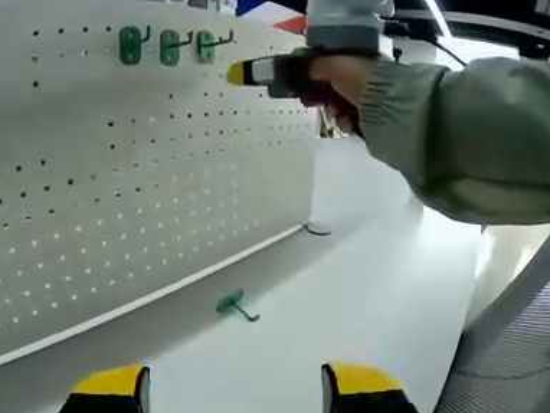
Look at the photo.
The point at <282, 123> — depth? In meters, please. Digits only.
0.495
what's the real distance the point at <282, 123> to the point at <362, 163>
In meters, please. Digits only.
0.909
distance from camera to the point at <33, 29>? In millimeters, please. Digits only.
178
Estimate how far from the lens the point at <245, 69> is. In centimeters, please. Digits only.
28.8
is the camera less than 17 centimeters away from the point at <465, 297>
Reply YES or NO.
NO.
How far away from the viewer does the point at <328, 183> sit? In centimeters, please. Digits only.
96.2
